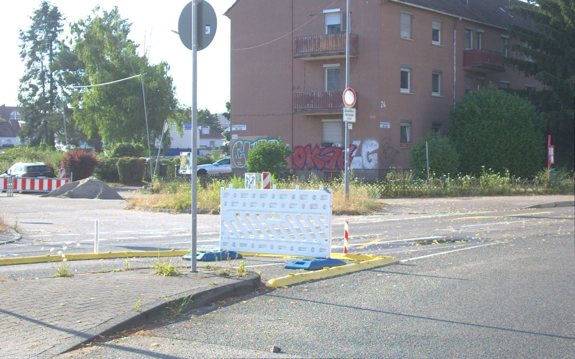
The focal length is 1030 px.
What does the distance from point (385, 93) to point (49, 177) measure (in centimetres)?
1667

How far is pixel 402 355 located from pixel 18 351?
9.78ft

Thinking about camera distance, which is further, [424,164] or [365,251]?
[424,164]

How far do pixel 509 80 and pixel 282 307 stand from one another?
53548 mm

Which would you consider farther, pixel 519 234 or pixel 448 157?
pixel 448 157

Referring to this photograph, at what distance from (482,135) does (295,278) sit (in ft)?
132

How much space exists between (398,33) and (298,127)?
714 cm

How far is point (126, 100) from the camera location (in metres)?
75.0

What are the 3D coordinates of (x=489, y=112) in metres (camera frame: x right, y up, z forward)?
(10.22, 3.16, 51.34)

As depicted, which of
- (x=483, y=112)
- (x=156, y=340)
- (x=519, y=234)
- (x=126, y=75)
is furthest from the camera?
(x=126, y=75)

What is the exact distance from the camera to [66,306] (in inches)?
369

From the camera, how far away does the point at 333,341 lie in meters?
8.41

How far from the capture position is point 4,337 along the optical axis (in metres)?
8.42

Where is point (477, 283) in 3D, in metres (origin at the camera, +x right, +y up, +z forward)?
(2.35, -1.31, 12.58)

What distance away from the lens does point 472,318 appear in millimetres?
9790

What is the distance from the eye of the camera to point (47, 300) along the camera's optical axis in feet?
31.5

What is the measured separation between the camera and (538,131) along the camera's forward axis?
51102 mm

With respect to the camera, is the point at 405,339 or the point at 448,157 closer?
the point at 405,339

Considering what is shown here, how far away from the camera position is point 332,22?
2058 inches

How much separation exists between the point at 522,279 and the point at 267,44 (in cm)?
4234

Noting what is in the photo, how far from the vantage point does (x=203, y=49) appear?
11834mm

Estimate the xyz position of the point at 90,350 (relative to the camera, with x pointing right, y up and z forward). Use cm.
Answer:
(-152, -136, 800)

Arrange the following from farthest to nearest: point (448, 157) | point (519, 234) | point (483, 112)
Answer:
point (483, 112)
point (448, 157)
point (519, 234)
